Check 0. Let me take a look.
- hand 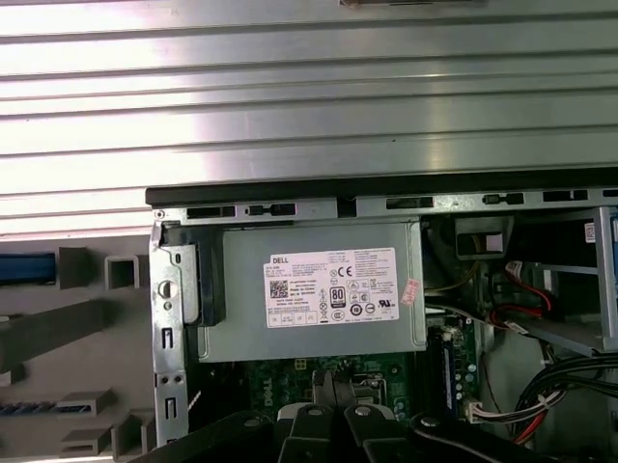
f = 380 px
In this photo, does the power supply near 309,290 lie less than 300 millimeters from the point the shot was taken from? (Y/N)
Y
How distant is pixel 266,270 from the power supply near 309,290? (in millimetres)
28 millimeters
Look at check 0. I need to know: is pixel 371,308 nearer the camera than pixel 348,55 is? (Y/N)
Y
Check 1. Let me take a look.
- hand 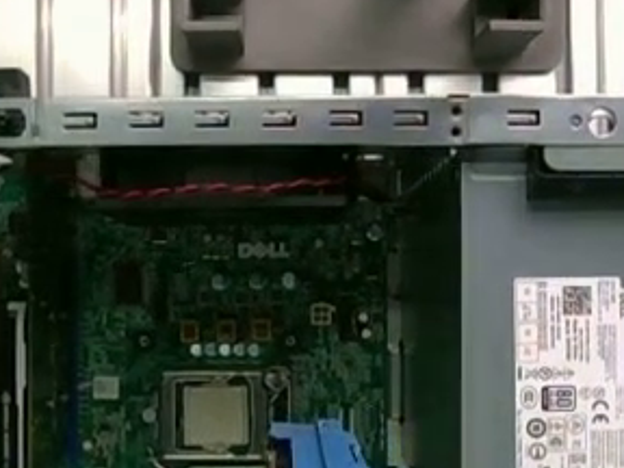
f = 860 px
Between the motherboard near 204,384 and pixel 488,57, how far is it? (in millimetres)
224 millimeters
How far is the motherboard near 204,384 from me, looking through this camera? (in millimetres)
430 millimeters
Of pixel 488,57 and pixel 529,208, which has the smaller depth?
pixel 529,208
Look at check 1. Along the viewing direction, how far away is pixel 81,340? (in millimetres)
432 millimeters
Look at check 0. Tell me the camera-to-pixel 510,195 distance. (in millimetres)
218 millimeters
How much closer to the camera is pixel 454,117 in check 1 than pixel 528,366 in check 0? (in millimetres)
86 millimeters
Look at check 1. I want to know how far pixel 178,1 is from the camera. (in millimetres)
423 millimeters
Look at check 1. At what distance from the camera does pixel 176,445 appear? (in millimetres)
427 millimeters
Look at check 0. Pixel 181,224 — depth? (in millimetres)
212 millimeters
